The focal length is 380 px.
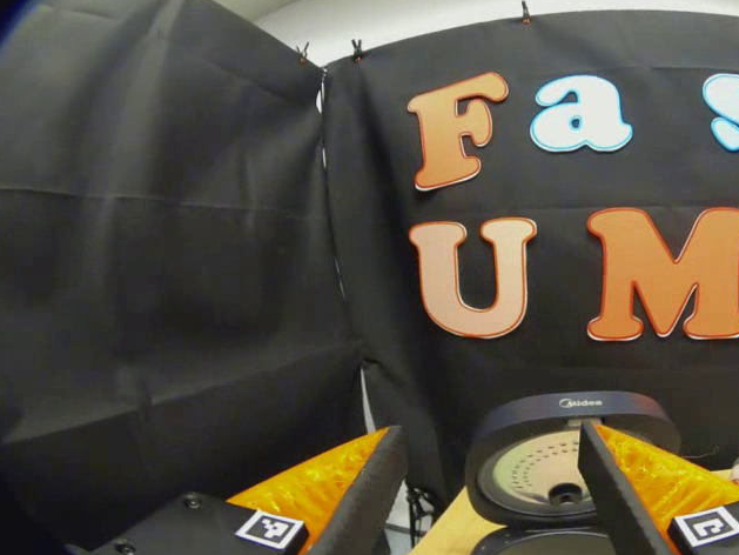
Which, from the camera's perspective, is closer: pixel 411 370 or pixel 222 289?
pixel 222 289

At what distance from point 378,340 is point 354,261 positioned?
0.263m

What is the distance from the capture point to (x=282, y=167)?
962 millimetres

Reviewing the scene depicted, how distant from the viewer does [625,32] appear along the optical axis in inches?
22.85

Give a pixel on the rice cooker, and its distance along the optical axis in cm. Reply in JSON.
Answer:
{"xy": [553, 547], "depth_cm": 29.9}

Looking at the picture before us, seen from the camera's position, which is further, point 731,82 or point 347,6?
point 347,6

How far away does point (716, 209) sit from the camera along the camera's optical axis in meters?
0.503

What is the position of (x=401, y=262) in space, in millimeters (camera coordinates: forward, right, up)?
(1035, 87, 46)

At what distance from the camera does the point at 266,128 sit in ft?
2.991

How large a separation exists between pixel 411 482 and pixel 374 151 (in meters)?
1.226

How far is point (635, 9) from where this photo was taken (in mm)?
552

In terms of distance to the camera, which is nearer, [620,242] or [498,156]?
[620,242]

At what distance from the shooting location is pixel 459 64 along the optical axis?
2.828 ft

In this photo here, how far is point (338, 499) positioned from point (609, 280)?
0.759m

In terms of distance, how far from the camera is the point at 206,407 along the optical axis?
64.0 centimetres

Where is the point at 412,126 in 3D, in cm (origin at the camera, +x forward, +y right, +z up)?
(94.9, 9.7, 46.6)

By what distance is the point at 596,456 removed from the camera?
10.9cm

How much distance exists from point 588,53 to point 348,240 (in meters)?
0.871
